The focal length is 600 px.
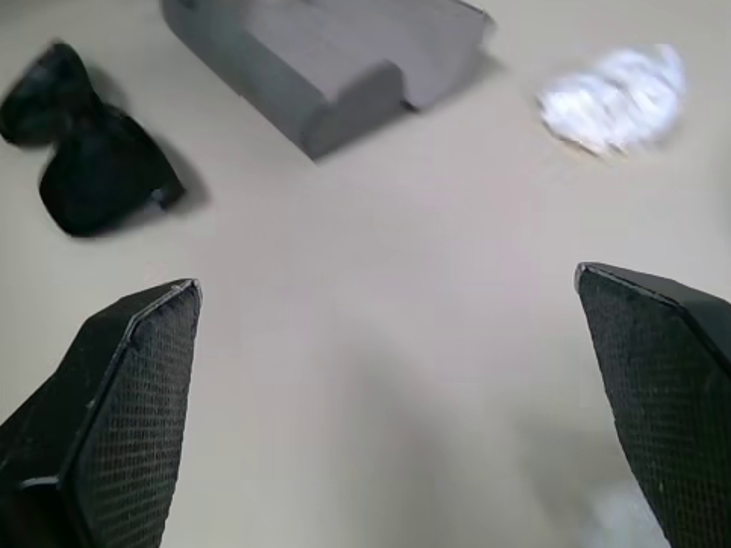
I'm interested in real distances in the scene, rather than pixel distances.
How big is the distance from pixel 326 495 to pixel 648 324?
0.111 m

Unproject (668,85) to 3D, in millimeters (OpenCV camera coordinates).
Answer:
(132, -83, 265)

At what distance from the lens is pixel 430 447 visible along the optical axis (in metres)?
0.174

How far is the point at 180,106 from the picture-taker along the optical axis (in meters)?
0.290

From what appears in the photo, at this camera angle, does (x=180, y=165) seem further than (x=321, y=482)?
Yes

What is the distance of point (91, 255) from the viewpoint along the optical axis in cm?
22.6

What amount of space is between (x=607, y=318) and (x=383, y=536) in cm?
9.6

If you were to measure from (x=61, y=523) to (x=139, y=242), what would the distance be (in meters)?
0.189

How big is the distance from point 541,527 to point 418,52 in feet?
0.799

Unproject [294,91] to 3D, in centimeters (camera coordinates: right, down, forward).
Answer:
(-3.1, -7.9, 25.4)

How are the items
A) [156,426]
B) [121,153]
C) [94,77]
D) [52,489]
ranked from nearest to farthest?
[52,489] < [156,426] < [121,153] < [94,77]

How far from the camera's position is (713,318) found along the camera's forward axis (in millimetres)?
74

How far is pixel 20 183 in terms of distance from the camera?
0.252 meters

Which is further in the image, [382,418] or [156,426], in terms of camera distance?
[382,418]

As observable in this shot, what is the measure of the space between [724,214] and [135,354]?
0.252 meters

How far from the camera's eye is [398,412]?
18.2 cm

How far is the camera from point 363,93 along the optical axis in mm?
257

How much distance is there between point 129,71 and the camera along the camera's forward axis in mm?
310

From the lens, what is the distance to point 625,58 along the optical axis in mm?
277

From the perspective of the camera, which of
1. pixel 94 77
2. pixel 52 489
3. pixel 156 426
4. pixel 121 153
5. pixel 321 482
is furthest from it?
pixel 94 77

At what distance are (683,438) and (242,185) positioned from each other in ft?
0.685

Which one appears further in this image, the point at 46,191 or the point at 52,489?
the point at 46,191

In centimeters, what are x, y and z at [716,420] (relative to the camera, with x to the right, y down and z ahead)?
(3.9, 1.6, 6.8)
